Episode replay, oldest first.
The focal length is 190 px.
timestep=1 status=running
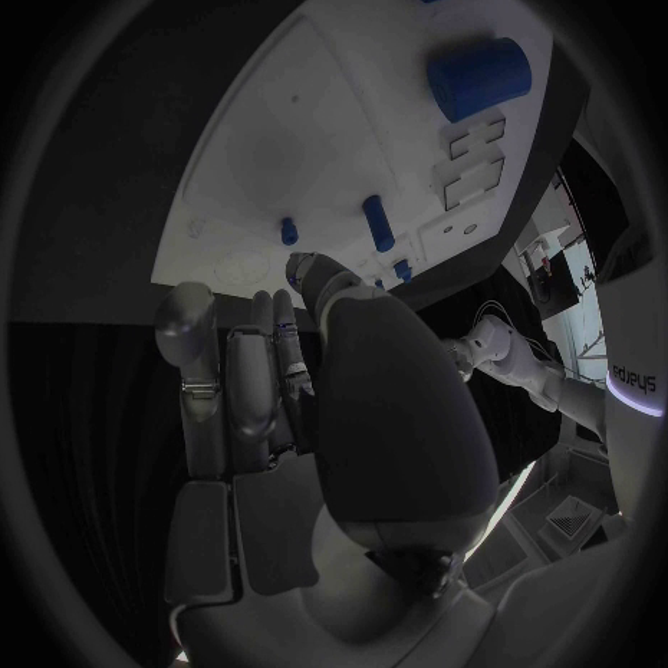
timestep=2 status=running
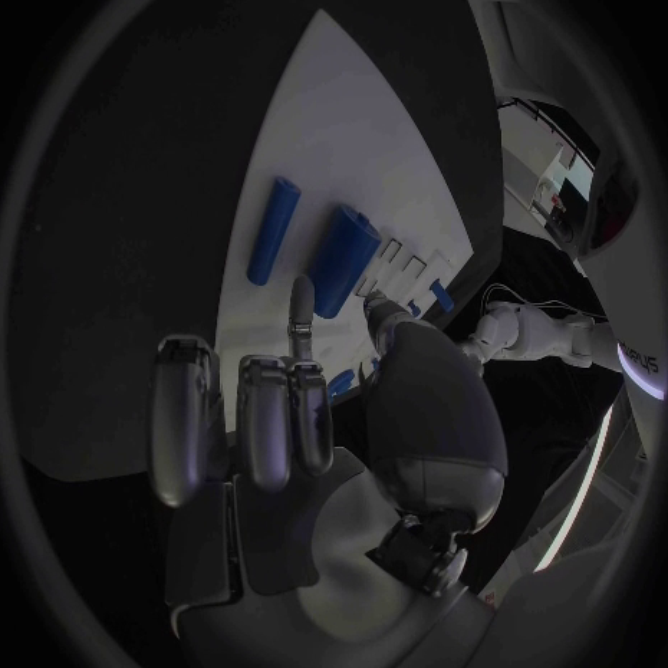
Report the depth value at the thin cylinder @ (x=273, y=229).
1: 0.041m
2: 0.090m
2
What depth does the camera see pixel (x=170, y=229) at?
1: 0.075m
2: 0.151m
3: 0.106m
1
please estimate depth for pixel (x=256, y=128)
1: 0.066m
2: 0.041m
1
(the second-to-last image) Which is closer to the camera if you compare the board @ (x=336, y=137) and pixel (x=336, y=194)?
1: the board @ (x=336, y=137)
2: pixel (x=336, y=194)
1
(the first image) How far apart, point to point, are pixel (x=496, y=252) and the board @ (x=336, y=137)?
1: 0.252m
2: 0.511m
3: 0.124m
2
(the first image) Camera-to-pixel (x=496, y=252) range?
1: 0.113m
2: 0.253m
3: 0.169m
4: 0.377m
4
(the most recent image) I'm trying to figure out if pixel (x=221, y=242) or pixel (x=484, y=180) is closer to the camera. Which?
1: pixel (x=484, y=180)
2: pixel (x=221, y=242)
2
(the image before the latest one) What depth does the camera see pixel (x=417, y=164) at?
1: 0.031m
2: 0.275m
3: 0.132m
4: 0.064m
3
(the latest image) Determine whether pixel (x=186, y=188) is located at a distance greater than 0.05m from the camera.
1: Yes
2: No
1
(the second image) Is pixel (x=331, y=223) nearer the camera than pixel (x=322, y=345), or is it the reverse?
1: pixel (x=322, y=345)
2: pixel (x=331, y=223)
2
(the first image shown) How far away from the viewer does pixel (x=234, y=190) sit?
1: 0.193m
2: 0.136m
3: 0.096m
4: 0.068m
3
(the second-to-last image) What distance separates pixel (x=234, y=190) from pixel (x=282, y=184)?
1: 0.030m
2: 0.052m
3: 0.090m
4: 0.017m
1
